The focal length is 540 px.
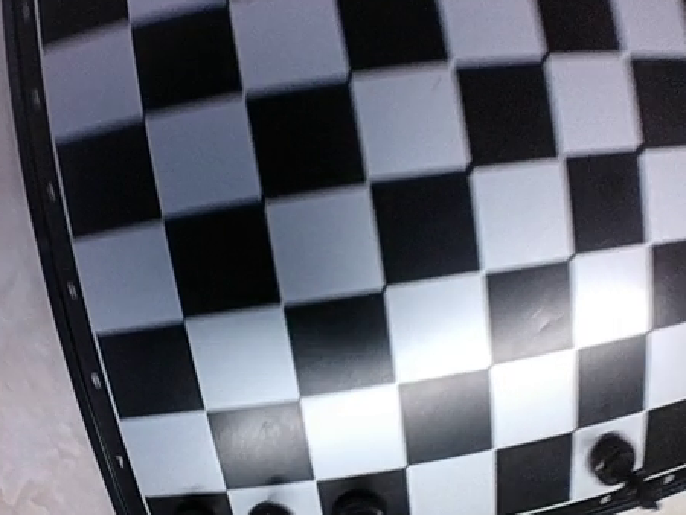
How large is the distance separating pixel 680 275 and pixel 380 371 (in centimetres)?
11.5

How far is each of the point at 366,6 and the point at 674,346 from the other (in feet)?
0.52

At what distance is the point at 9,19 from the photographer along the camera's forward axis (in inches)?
5.71

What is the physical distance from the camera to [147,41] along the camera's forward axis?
0.15 m

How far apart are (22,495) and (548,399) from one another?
0.22m

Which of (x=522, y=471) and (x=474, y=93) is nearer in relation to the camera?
(x=474, y=93)

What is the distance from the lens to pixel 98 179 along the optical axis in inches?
6.14

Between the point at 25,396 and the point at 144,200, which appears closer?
the point at 144,200

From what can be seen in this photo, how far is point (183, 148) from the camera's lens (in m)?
0.16

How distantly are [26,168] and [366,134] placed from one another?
0.362ft

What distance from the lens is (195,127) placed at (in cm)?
15.5

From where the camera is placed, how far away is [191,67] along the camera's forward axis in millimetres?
152

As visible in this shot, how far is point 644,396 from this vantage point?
6.94 inches

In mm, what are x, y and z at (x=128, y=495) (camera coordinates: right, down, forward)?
(-78, 87, 172)

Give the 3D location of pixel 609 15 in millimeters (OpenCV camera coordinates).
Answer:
(91, -82, 155)

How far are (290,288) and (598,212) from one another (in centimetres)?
10.4

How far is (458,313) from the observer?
0.17 m

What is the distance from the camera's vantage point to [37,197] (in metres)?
0.16

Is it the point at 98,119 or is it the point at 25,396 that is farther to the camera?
the point at 25,396

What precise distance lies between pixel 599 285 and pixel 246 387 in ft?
0.40

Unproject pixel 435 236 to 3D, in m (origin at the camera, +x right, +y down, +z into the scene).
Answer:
(0.028, -0.006, 0.163)
